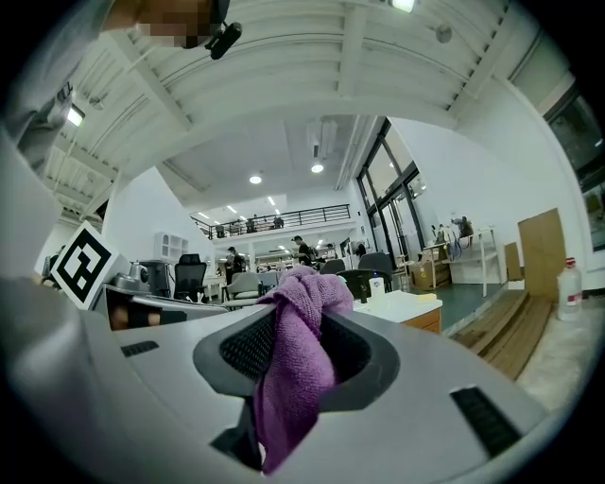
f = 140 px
Find the depth of the spot at (258, 110). In centimetres, please. 120
Compute the depth of the spot at (330, 116) in camera coordinates. In centimetres, please. 356
So how far is the spot at (258, 110) from the spot at (290, 159), in centimetres? 417
